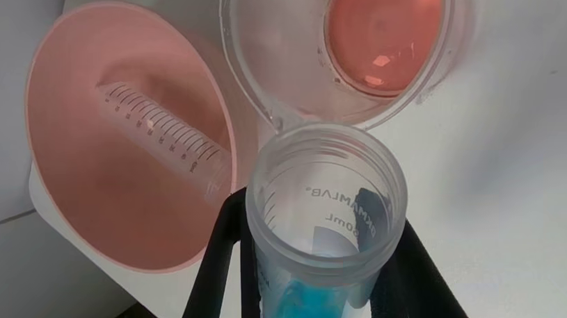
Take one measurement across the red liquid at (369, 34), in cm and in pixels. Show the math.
Real size ≈ 5.9 cm
Edges: (327, 34), (438, 34)
Size in pixels = 438 - 327 = 111 px
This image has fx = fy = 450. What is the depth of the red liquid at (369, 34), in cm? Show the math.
Distance = focal length · real size / size in pixels = 450 · 5.9 / 111 = 23.9 cm
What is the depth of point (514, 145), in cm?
23.2
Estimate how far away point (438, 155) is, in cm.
25.0
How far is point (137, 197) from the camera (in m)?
0.31
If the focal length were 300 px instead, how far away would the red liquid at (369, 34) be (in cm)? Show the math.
Distance = focal length · real size / size in pixels = 300 · 5.9 / 111 = 15.9 cm
